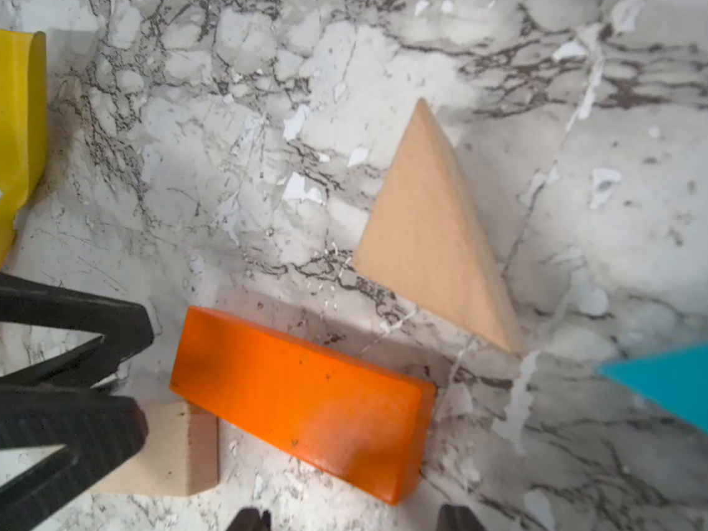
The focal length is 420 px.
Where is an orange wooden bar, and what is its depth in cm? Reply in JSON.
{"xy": [340, 412], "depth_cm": 10.7}
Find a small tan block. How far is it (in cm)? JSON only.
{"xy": [174, 466], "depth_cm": 13.3}
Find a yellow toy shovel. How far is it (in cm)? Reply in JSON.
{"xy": [13, 122], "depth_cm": 21.2}
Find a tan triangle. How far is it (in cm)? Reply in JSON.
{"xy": [423, 251], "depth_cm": 8.9}
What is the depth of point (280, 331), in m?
0.138
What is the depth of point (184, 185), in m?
0.170
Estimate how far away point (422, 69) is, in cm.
12.5
